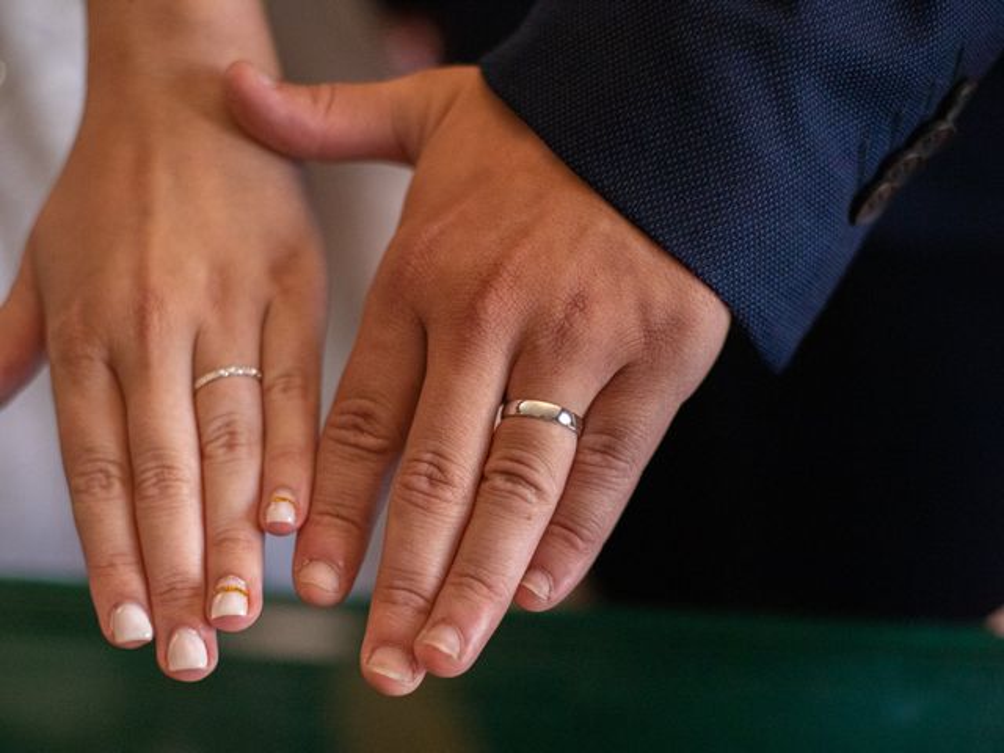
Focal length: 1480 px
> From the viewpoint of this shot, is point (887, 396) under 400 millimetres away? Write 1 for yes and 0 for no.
0
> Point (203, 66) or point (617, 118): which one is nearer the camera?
Point (617, 118)
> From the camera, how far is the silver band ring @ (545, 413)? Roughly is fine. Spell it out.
Three hundred eighty-five millimetres
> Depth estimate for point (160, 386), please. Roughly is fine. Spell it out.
Four hundred twenty millimetres
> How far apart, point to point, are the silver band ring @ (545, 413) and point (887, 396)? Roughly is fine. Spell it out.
Two hundred twenty-one millimetres
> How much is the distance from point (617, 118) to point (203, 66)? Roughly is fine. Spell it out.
One hundred fifty-six millimetres
